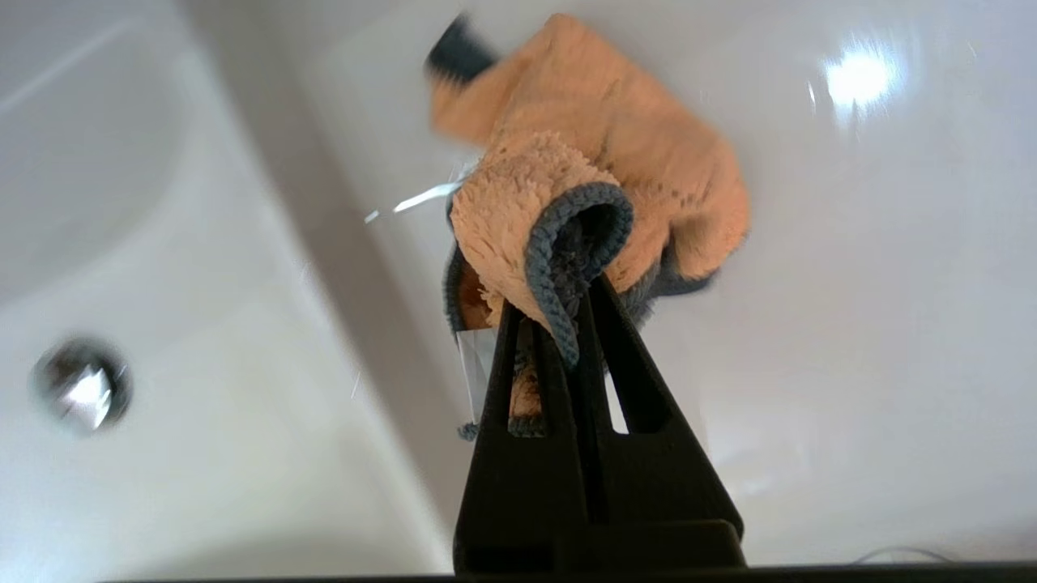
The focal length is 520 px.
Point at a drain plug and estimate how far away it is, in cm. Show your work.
Pixel: (81, 373)
Endpoints: (54, 348), (115, 421)
Size in the image = √((115 - 54)² + (421 - 348)²) = 95 px
Physical size ≈ 7.7 cm
Depth = focal length × physical size / size in the image = 520 × 7.7 / 95 = 42.1 cm
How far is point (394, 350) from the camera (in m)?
0.26
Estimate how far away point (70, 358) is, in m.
0.41
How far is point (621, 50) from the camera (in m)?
0.22
